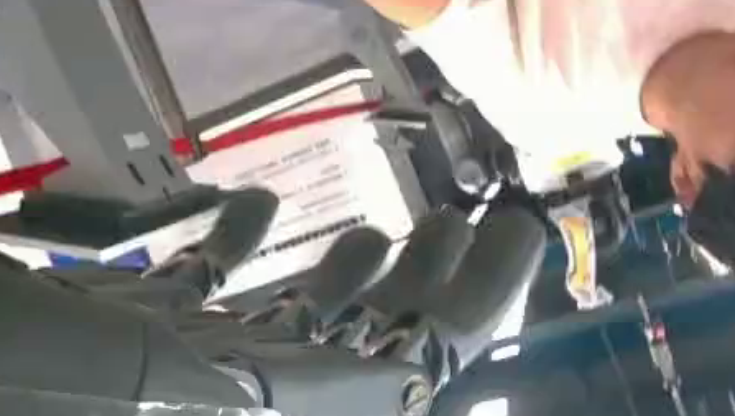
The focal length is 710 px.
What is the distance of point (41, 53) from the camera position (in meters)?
1.196

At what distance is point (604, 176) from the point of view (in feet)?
6.527

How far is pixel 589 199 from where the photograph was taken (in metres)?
1.982

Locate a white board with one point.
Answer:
(309, 201)

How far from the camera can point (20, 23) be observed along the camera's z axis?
119.3 cm
